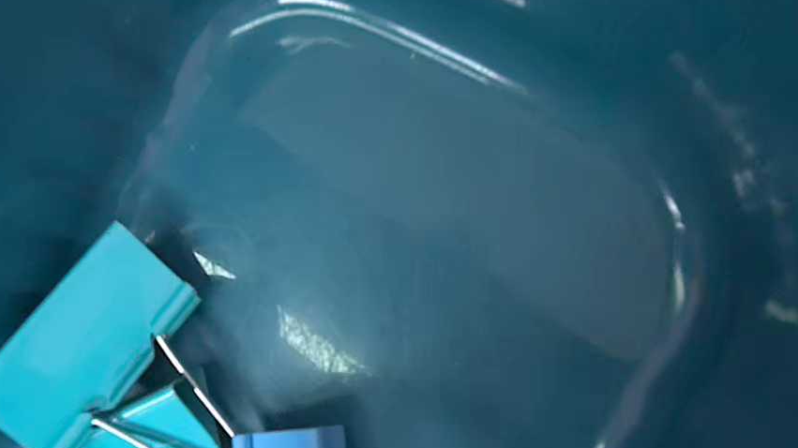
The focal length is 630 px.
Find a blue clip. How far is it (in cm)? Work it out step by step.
Location: (67, 366)
Edges: (36, 308), (128, 388)
Size in pixels = sqrt((128 - 36)^2 + (388 - 308)^2) = 122 px
True size ≈ 2.7 cm
Depth = focal length * true size / size in pixels = 630 * 2.7 / 122 = 13.9 cm
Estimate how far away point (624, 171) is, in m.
0.146
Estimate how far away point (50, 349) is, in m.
0.143
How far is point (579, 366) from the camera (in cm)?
14.8
